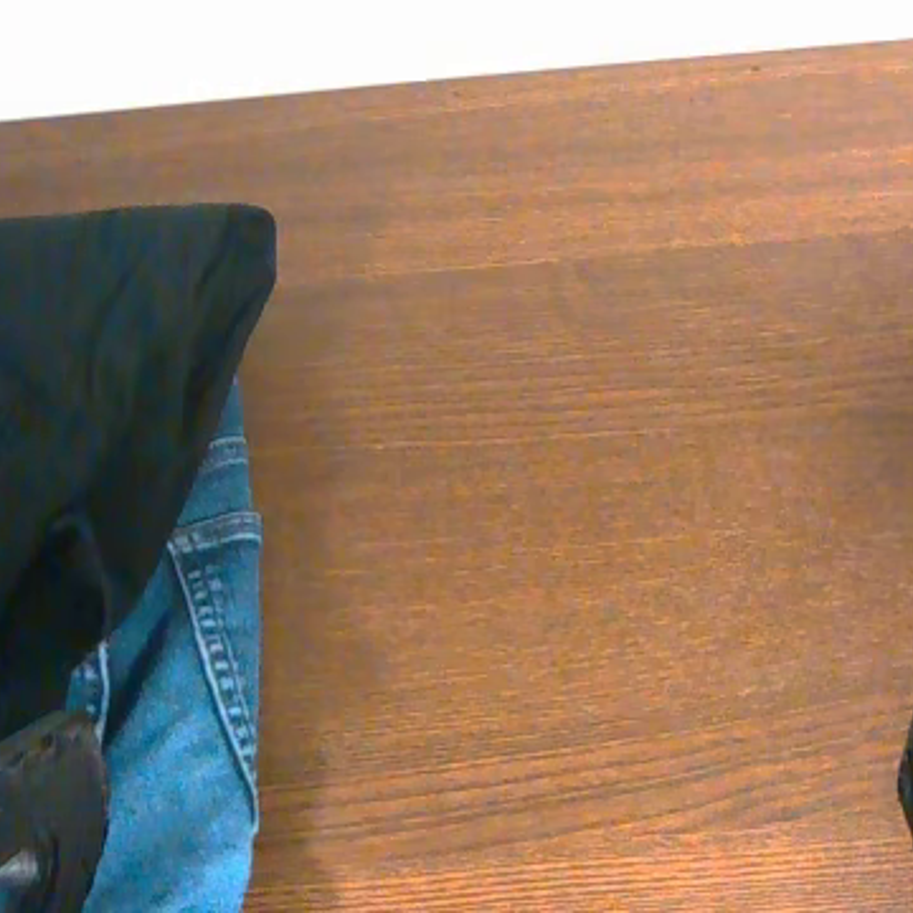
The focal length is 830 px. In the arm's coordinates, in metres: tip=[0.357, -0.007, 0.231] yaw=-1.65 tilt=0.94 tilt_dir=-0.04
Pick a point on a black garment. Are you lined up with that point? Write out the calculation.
Black garment: pixel (31, 338)
Spot straight below the gripper: (537, 846)
Offset right in the picture ≈ -0.188 m
Offset up in the picture ≈ 0.167 m
Picture right, in the arm's axes = (cos(yaw), sin(yaw)) = (cos(-1.65), sin(-1.65)) = (-0.079, -0.997)
Picture up, in the arm's axes = (-sin(yaw), cos(yaw)) = (0.997, -0.079)
Move = offset right × picture right + offset up × picture up = -0.188 × (-0.079, -0.997) + 0.167 × (0.997, -0.079) = (0.181, 0.174) m
Goal = tip + move = (0.357, -0.007) + (0.181, 0.174) = (0.538, 0.167) m
Distance to move = √(0.181² + 0.174²) = 0.251 m
Lined up (within 0.02 m)? 0.251 ≥ 0.02, so no
